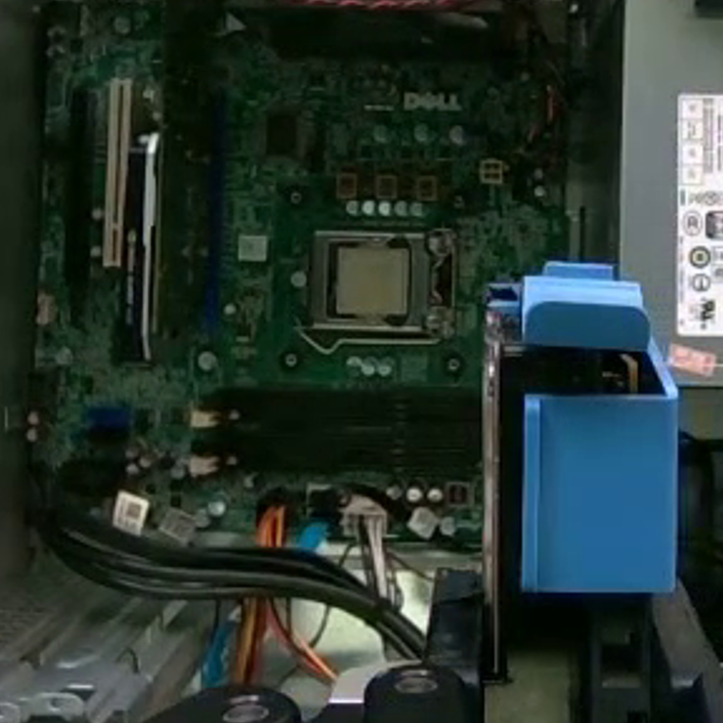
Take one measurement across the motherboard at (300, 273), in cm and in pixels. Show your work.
Actual span ≈ 20.6 cm
Edge pixels: (42, 264), (489, 281)
Span in the image = √((489 − 42)² + (281 − 264)²) = 447 px
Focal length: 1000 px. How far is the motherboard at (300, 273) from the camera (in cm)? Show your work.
Distance from the camera = focal length × actual span / span in the image = 1000 × 20.6 / 447 = 46.1 cm
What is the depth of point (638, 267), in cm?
31.7
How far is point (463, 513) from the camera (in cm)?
45.1
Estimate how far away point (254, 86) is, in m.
0.460
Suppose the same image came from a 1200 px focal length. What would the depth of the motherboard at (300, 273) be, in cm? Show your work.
Distance from the camera = focal length × actual span / span in the image = 1200 × 20.6 / 447 = 55.3 cm
